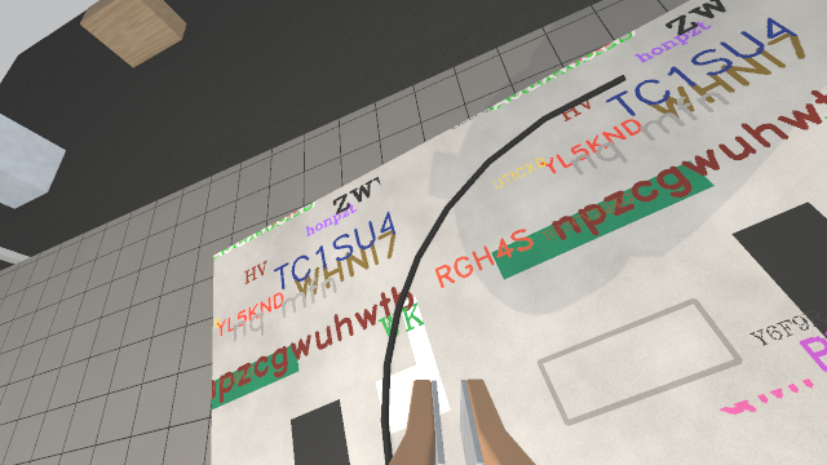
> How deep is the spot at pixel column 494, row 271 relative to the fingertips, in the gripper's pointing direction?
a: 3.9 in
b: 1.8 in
a
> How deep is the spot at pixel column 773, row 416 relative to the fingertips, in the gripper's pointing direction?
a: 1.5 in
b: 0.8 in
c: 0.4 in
b
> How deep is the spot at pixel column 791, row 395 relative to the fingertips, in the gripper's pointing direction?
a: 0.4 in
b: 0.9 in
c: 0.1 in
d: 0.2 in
b
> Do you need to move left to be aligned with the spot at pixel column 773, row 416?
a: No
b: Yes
a
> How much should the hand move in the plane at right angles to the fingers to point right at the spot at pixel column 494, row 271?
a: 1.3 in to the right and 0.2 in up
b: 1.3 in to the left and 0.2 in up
a
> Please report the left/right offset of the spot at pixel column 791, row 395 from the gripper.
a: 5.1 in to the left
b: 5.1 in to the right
b
